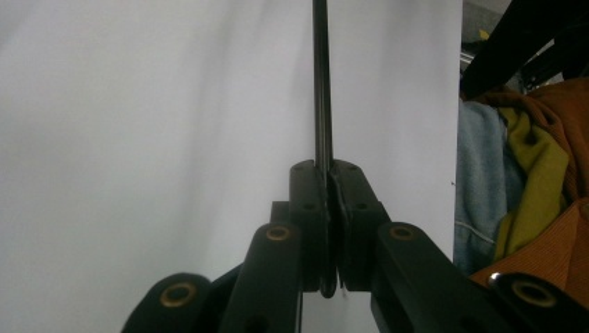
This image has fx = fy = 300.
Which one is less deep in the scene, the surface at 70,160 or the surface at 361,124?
surface at 70,160

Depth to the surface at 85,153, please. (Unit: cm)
15.4

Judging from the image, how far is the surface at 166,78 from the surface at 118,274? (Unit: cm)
11.1

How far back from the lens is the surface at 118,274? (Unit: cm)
13.7

